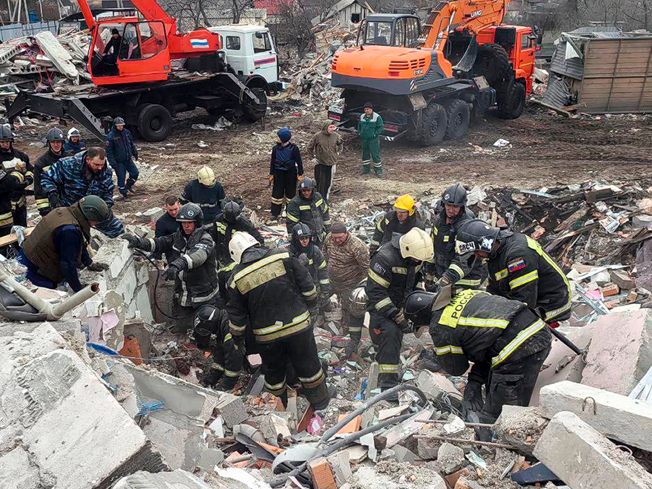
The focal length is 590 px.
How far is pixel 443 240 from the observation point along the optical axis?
20.4ft

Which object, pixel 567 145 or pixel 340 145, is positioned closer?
pixel 340 145

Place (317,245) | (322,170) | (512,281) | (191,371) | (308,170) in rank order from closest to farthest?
(512,281)
(191,371)
(317,245)
(322,170)
(308,170)

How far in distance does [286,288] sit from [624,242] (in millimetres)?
4968

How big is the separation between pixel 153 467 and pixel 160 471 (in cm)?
4

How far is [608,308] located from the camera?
6378mm

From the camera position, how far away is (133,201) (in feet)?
33.3

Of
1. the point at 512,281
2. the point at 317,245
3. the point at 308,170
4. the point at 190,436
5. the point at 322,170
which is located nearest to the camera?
the point at 190,436

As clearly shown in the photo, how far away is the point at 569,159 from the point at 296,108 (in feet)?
27.4

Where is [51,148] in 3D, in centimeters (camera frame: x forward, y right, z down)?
(722, -348, -122)

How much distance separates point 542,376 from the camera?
4.67m

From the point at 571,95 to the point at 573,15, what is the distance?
440 inches

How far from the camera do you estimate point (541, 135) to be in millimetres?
13867

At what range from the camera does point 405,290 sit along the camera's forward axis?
5360 millimetres

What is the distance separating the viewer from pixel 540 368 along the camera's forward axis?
13.3ft

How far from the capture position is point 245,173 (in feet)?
38.7

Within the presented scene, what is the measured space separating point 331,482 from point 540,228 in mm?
6208

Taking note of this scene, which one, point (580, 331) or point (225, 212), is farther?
point (225, 212)

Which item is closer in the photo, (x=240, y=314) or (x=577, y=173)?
(x=240, y=314)

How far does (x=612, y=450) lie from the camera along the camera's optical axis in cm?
280

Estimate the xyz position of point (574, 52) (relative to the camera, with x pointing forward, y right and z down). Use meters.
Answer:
(14.74, 6.01, -4.66)

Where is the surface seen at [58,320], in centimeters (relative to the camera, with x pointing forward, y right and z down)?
(350, -164, 46)

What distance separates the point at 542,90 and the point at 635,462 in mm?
17530
